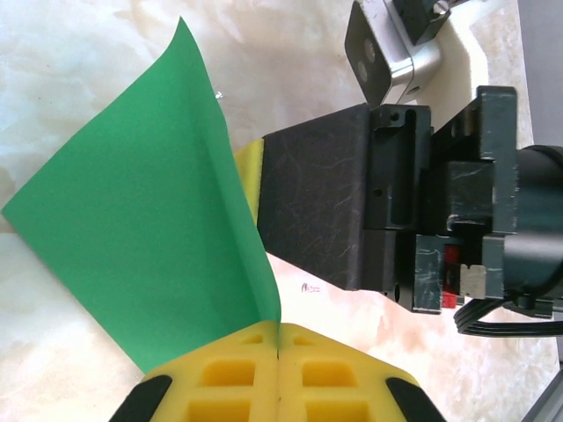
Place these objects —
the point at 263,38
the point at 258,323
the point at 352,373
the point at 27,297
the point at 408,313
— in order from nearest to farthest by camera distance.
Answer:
the point at 352,373, the point at 258,323, the point at 27,297, the point at 263,38, the point at 408,313

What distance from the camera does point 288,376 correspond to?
6.5cm

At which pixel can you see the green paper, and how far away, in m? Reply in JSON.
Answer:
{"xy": [149, 220], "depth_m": 0.134}

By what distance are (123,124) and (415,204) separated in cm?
10.7

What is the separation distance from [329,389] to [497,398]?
1.282 ft

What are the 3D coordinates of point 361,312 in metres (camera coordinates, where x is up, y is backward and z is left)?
(-0.065, -0.229, -0.056)

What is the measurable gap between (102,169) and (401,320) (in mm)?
223

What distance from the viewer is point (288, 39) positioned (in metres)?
0.20

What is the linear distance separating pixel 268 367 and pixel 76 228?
0.322 ft

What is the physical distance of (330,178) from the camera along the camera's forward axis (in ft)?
0.36

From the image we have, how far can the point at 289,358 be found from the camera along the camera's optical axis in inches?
2.81

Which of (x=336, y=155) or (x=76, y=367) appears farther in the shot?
(x=76, y=367)

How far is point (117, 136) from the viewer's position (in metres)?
0.13

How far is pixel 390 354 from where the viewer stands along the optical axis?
0.24m

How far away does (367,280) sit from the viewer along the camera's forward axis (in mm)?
104

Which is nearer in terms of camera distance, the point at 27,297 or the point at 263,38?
the point at 27,297

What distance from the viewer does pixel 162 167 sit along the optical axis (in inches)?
5.18

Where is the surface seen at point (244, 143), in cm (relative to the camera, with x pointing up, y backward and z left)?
(3.7, -18.1, 1.7)
